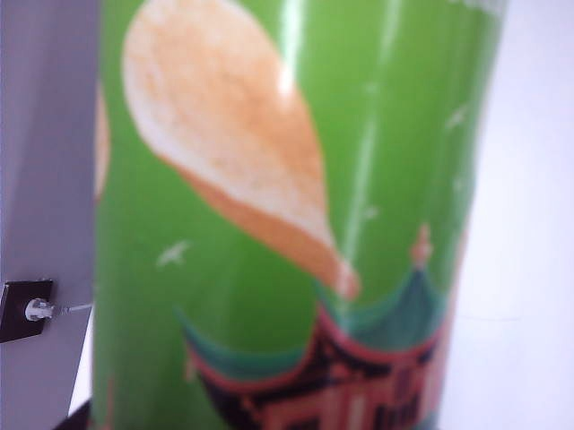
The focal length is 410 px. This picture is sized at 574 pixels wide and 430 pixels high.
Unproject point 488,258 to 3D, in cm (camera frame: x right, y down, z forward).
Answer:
(10.1, 2.2, 21.4)

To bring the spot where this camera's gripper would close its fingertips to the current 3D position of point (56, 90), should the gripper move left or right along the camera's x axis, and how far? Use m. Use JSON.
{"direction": "left", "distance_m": 0.360}

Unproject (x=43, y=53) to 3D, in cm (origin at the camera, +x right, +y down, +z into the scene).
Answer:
(-37.0, -24.0, 60.1)

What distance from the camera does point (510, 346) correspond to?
0.206 m

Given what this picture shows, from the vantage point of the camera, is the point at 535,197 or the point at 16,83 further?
the point at 16,83

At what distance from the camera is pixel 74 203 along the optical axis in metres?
0.703

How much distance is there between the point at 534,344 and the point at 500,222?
6.3 centimetres

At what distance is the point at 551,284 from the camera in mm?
205

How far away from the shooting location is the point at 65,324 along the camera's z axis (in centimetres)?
72.1

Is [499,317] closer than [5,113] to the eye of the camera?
Yes

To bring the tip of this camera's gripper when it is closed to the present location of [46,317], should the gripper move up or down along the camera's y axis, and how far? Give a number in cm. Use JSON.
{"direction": "down", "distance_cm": 12.7}

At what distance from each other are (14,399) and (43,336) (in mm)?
101

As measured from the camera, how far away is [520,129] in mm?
218

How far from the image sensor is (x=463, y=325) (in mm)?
212

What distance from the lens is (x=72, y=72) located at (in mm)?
659

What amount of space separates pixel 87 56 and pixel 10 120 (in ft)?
0.615

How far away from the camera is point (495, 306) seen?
21.0 centimetres

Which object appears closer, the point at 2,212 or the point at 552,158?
the point at 552,158

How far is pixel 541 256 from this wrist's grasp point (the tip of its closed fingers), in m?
0.177

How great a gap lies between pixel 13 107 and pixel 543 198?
2.111 feet

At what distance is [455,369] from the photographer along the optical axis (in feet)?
0.689

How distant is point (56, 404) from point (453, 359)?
76.7 cm

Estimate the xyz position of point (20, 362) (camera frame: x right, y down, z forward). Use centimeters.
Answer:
(-42.9, 22.9, 63.7)

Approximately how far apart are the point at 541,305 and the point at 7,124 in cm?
65.2

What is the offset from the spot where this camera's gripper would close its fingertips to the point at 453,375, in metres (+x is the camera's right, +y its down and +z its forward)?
(0.091, 0.044, 0.115)
